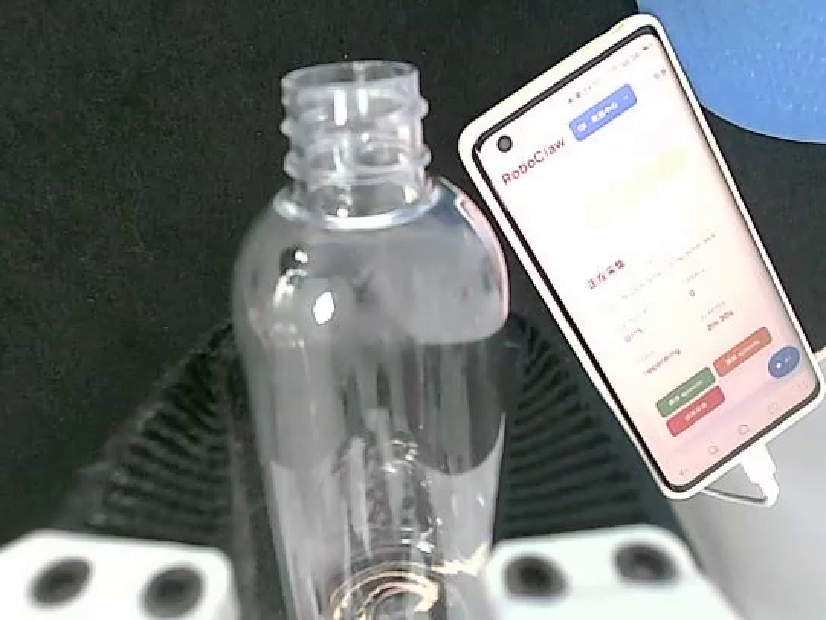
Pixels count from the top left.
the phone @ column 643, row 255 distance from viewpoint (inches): 9
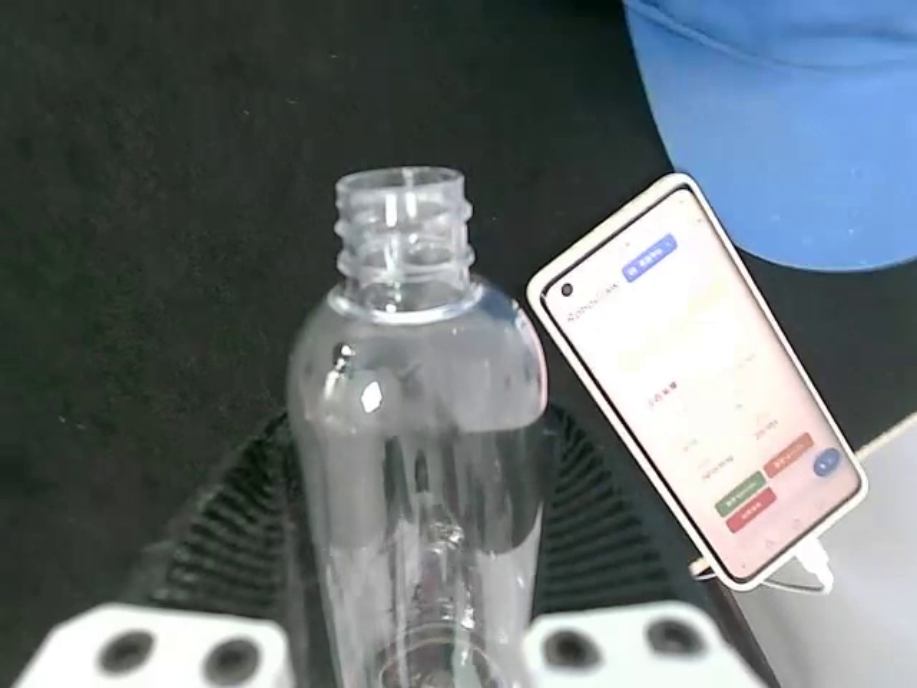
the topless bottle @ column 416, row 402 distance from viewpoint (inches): 4
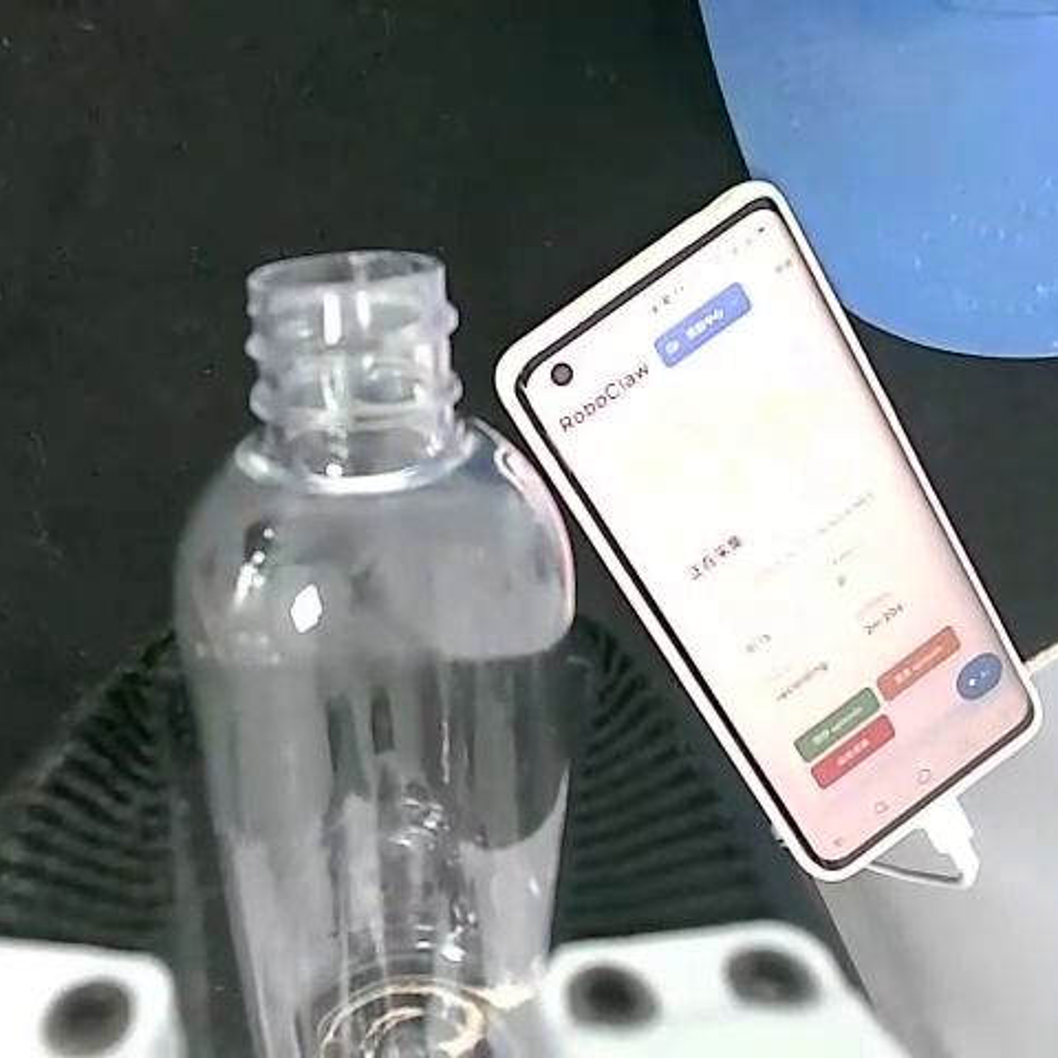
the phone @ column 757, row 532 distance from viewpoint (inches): 9
